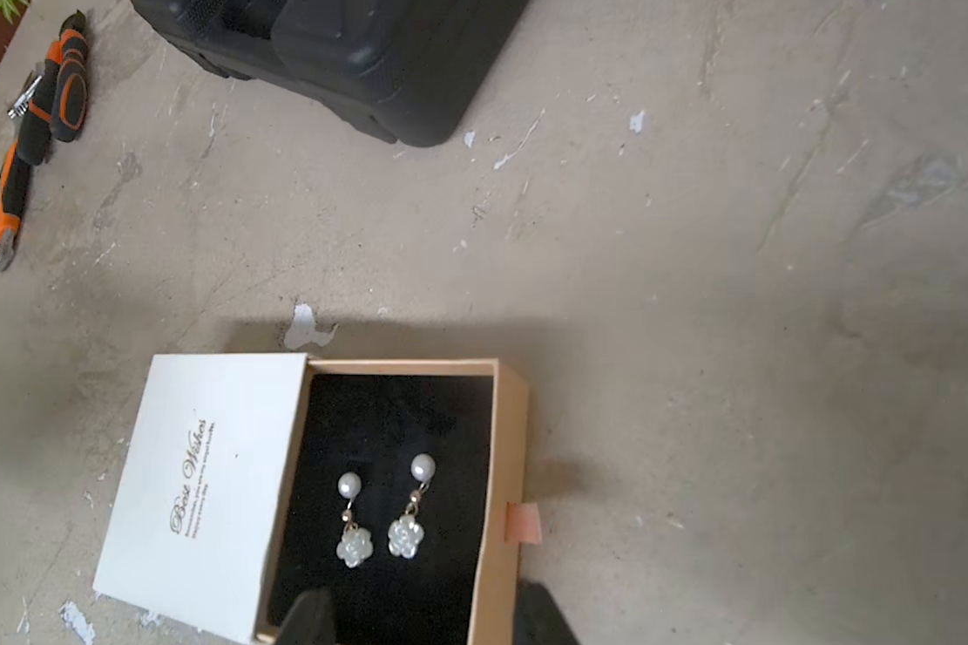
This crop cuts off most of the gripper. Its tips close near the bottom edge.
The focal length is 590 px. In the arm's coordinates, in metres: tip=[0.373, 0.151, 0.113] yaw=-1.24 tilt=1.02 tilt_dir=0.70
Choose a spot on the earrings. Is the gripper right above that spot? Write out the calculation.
Earrings: pixel (408, 539)
Spot straight below the gripper: (595, 615)
Gap right in the picture ≈ -0.049 m
Gap up in the picture ≈ 0.019 m
Picture right, in the arm's axes = (cos(yaw), sin(yaw)) = (cos(-1.24), sin(-1.24)) = (0.325, -0.946)
Picture up, in the arm's axes = (-sin(yaw), cos(yaw)) = (0.946, 0.325)
Move = gap right · picture right + gap up · picture up = -0.049 · (0.325, -0.946) + 0.019 · (0.946, 0.325) = (0.002, 0.053) m
Target = tip + move = (0.373, 0.151) + (0.002, 0.053) = (0.375, 0.204) m
Distance to move = √(0.002² + 0.053²) = 0.053 m
Lined up (within 0.02 m)? 0.053 ≥ 0.02, so no
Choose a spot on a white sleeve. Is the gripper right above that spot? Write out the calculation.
White sleeve: pixel (200, 493)
Spot straight below the gripper: (595, 615)
Gap right in the picture ≈ -0.133 m
Gap up in the picture ≈ 0.036 m
Picture right, in the arm's axes = (cos(yaw), sin(yaw)) = (cos(-1.24), sin(-1.24)) = (0.325, -0.946)
Picture up, in the arm's axes = (-sin(yaw), cos(yaw)) = (0.946, 0.325)
Move = gap right · picture right + gap up · picture up = -0.133 · (0.325, -0.946) + 0.036 · (0.946, 0.325) = (-0.009, 0.138) m
Target = tip + move = (0.373, 0.151) + (-0.009, 0.138) = (0.364, 0.289) m
Distance to move = √((-0.009)² + 0.138²) = 0.138 m
Lined up (within 0.02 m)? 0.138 ≥ 0.02, so no
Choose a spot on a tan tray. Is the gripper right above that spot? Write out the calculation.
Tan tray: pixel (499, 539)
Spot straight below the gripper: (595, 615)
Gap right in the picture ≈ -0.018 m
Gap up in the picture ≈ 0.019 m
Picture right, in the arm's axes = (cos(yaw), sin(yaw)) = (cos(-1.24), sin(-1.24)) = (0.325, -0.946)
Picture up, in the arm's axes = (-sin(yaw), cos(yaw)) = (0.946, 0.325)
Move = gap right · picture right + gap up · picture up = -0.018 · (0.325, -0.946) + 0.019 · (0.946, 0.325) = (0.012, 0.023) m
Target = tip + move = (0.373, 0.151) + (0.012, 0.023) = (0.385, 0.174) m
Distance to move = √(0.012² + 0.023²) = 0.026 m
Lined up (within 0.02 m)? 0.026 ≥ 0.02, so no
